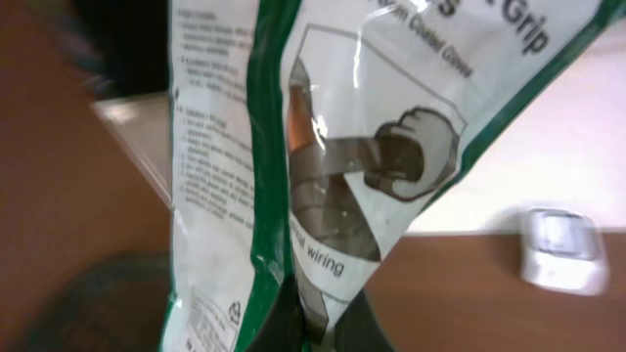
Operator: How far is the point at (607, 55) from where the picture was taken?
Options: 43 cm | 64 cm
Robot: 43 cm
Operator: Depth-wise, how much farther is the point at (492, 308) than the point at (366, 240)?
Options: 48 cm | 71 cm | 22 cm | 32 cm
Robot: 48 cm
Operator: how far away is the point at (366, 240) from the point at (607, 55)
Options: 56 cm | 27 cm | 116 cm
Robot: 56 cm
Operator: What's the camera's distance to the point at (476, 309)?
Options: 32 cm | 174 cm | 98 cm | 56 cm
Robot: 56 cm
